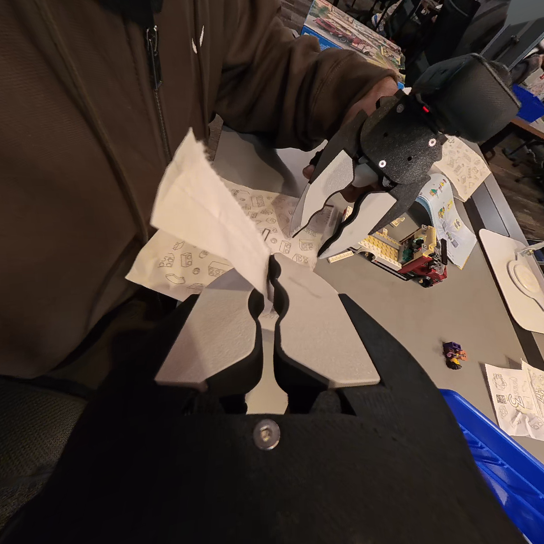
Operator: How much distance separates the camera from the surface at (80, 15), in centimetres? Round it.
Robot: 12
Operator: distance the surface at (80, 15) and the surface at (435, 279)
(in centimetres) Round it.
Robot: 46
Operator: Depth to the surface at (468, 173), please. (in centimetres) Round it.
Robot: 54
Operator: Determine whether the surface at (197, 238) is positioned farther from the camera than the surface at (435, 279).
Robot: no
